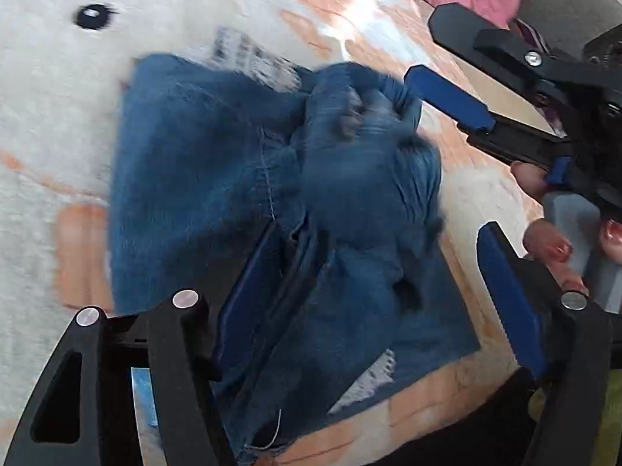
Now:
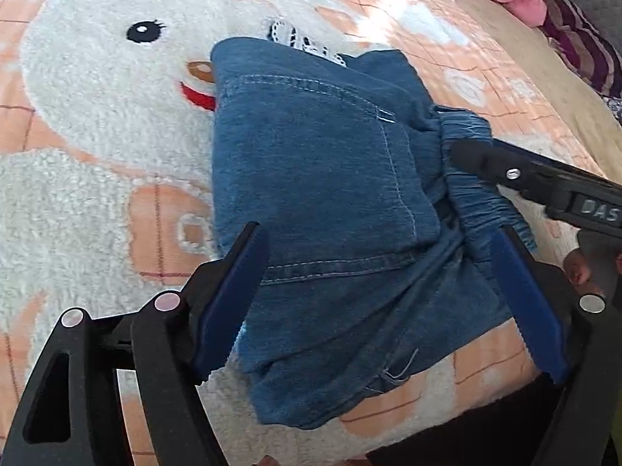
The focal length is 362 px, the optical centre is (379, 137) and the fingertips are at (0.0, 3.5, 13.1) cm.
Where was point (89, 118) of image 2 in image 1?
[21, 116]
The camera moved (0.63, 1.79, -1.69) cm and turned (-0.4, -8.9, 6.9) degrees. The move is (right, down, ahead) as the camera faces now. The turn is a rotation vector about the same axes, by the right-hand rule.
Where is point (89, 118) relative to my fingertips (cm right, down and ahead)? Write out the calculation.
Match in image 1: (21, 116)
Lens distortion: too large to triangulate
Estimated depth ~ 14.3 cm
Right of the camera ~ -15.1 cm
Down from the camera ~ -1.0 cm
From the fingertips = (right, down, depth) - fingertips = (-15.1, -1.0, 14.3) - (0.0, 3.5, 13.1) = (-15.1, -4.5, 1.2) cm
Would the fingertips close on that exact spot? no
